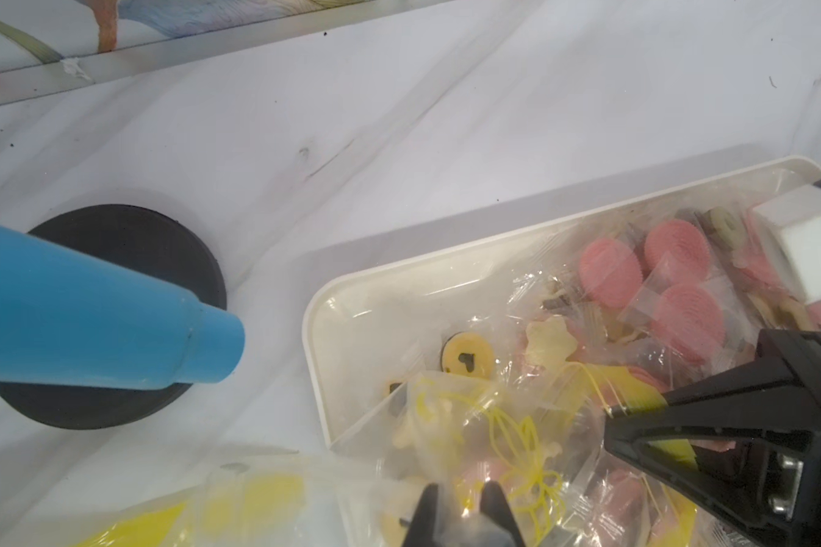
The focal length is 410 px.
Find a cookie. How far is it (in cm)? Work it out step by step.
Position in the image: (682, 314)
Edges: (658, 296), (723, 344)
Apparent size = √((723 - 658)² + (344 - 296)²) = 81 px
Real size ≈ 4.8 cm
Depth = focal length · real size / apparent size = 410 · 4.8 / 81 = 24.3 cm
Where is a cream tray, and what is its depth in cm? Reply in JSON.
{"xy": [322, 324], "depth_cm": 23.5}
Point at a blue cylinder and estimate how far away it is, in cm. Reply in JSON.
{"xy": [43, 311], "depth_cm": 9.3}
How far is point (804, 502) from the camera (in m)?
0.15
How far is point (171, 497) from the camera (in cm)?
21.3
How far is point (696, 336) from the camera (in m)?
0.25
